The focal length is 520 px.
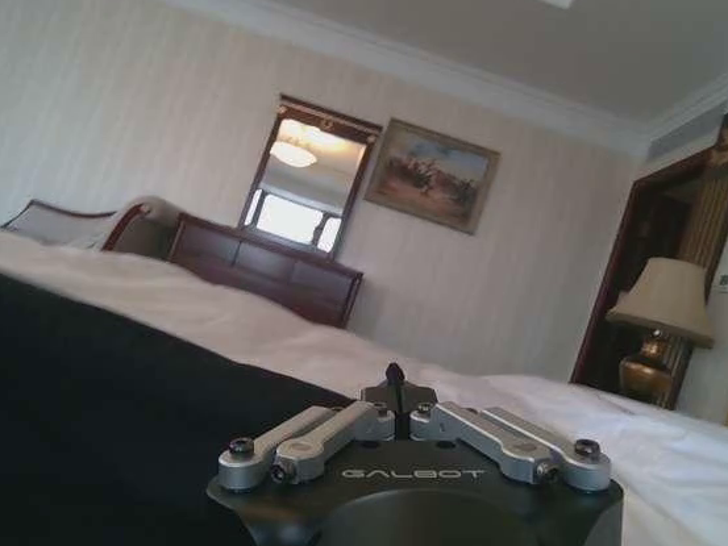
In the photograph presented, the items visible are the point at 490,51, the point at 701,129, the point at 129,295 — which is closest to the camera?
the point at 129,295

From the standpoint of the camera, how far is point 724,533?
0.49 m

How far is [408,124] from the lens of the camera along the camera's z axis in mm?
3618

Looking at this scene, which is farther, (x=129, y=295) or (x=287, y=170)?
(x=287, y=170)

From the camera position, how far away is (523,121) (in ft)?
11.86

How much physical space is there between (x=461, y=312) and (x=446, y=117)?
4.497ft

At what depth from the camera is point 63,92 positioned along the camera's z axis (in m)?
3.66

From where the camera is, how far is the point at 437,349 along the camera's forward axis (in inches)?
139.15

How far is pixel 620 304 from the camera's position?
7.574 ft

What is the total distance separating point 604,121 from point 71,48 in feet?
12.52

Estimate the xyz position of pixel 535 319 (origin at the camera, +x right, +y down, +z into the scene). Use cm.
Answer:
(118.2, 31.9, 353.4)

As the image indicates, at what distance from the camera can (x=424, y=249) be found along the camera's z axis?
11.730 feet

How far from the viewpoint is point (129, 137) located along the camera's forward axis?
3.64 metres

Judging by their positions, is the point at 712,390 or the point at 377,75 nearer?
the point at 712,390

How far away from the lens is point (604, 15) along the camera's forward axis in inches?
103.95

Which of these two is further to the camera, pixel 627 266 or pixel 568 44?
pixel 627 266

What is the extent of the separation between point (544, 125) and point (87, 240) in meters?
3.05

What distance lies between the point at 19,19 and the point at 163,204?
6.725 feet

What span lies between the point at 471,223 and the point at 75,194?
2.78m

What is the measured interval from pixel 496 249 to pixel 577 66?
4.108ft

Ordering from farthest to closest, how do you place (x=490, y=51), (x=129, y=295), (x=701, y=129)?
(x=490, y=51) > (x=701, y=129) > (x=129, y=295)

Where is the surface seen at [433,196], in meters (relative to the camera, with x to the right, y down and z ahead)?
(0.487, -0.530, 3.588)

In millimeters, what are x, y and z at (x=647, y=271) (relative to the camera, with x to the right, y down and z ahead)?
(1265, -6, 2273)
